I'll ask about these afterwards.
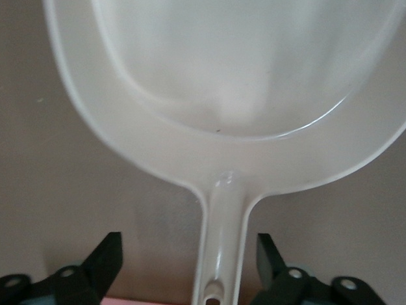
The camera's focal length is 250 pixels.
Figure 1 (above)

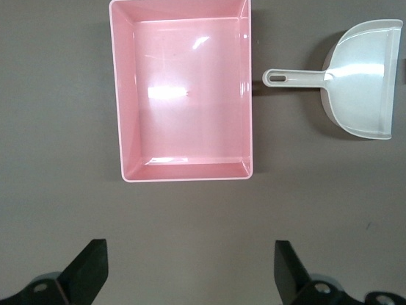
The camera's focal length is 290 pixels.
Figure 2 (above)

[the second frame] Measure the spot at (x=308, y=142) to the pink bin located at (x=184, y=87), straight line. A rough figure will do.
11 inches
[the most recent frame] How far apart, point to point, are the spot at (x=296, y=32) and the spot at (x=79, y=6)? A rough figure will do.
18 inches
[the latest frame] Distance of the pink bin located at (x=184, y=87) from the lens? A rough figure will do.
23 inches
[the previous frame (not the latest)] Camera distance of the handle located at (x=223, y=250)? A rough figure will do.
7 inches
